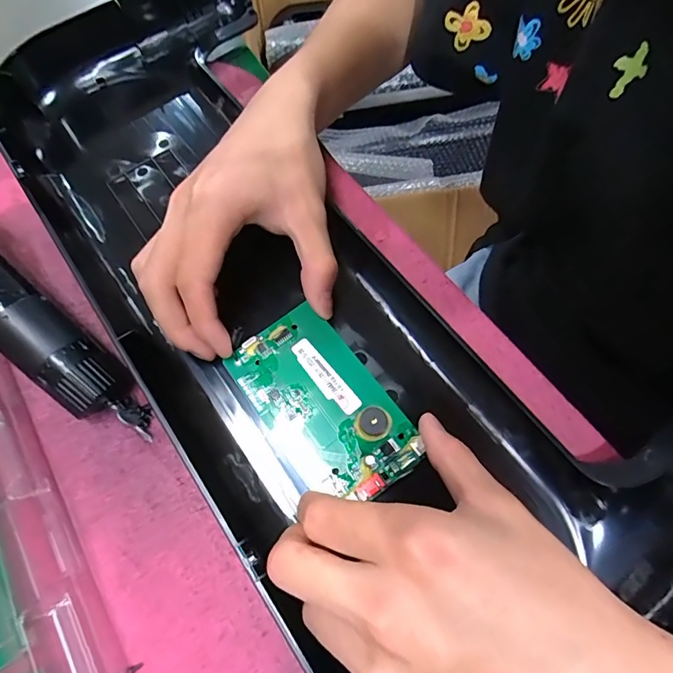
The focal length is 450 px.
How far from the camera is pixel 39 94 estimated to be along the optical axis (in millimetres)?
311

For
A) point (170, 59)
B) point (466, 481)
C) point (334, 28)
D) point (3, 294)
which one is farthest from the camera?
point (170, 59)

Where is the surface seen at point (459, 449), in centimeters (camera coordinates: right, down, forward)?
(5.5, 5.0, 20.0)

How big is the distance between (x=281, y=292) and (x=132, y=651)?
20.8 cm

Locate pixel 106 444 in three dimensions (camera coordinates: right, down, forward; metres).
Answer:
(-0.125, 0.059, 0.243)

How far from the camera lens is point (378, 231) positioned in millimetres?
285

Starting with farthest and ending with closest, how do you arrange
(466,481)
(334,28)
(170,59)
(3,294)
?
(170,59) > (334,28) > (3,294) > (466,481)

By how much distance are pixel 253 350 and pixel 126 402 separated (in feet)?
0.24

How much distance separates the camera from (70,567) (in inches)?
8.51

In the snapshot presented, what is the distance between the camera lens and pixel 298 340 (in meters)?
0.25

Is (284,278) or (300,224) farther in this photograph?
(284,278)

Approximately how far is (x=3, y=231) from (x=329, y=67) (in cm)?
24.0

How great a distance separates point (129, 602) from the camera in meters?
0.21

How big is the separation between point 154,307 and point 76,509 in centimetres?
11.1

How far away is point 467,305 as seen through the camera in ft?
0.87

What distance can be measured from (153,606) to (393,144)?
799mm

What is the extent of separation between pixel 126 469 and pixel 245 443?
2.59 inches

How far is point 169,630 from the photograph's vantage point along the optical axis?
20.7 centimetres

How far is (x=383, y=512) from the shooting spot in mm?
160

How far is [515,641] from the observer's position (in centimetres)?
13.2

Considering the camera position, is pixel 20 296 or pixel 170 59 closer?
pixel 20 296

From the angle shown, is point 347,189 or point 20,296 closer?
point 20,296

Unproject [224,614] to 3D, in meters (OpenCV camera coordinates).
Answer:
(-0.052, 0.129, 0.208)
